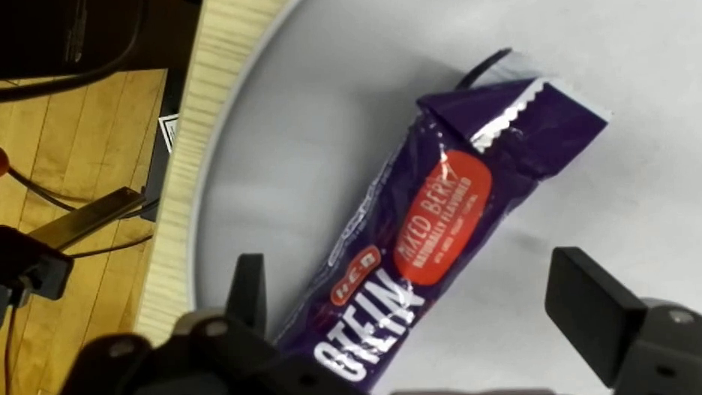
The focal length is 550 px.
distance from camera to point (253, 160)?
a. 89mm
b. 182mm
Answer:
b.
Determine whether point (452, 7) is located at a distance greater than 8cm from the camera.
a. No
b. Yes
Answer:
b.
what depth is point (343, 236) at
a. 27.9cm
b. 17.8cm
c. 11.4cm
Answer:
b.
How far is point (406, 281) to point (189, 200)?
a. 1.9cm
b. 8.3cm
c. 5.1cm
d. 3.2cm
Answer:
b.
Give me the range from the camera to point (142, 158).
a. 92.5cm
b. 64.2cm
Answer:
a.
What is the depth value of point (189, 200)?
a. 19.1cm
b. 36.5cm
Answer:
a.
